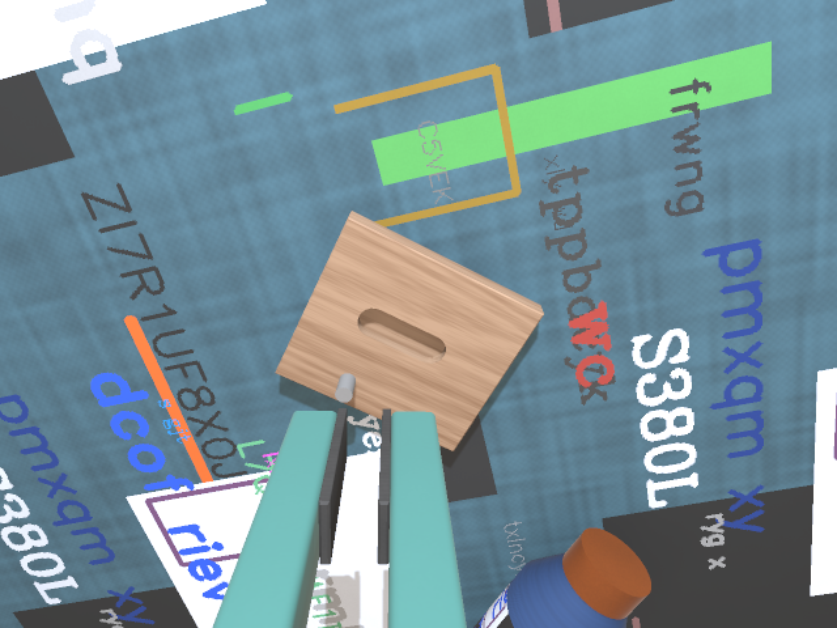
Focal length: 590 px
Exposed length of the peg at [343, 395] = 0.010 meters
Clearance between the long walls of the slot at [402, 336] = 0.011 meters
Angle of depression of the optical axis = 66 deg
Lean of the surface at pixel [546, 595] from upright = 18 deg
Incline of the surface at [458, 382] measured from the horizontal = 0 deg
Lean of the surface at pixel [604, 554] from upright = 0 deg
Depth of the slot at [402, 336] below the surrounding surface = 0.005 meters
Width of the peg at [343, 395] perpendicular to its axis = 0.006 meters
